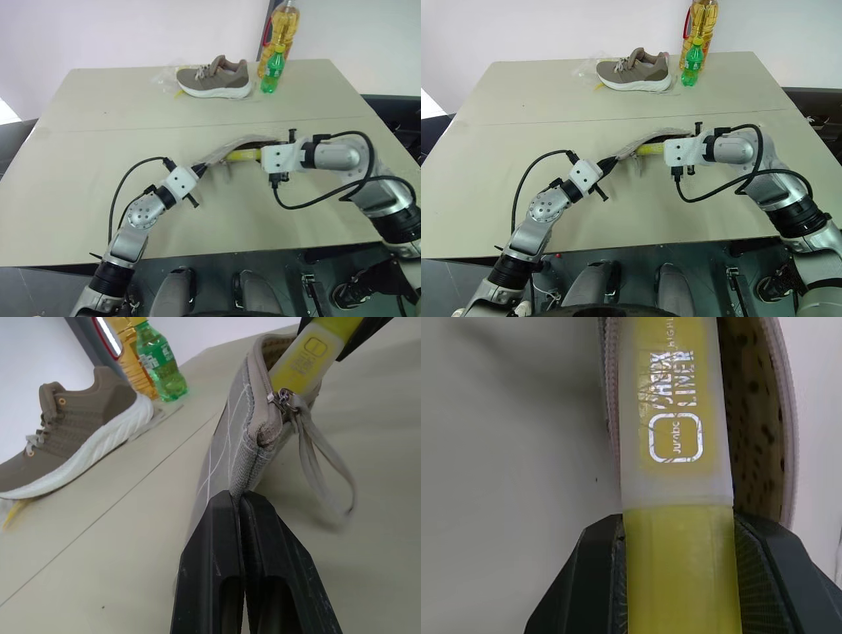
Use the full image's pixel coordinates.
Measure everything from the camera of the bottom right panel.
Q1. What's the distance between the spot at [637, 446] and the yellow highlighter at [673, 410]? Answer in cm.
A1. 1.2 cm

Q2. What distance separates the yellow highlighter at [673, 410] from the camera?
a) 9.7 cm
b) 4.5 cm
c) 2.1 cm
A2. a

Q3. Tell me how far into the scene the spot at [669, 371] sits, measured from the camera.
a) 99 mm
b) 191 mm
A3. a

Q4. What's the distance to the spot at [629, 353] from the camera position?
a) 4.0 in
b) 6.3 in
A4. a

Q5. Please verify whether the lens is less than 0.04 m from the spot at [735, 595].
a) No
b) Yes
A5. a

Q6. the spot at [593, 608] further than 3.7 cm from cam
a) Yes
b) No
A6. a

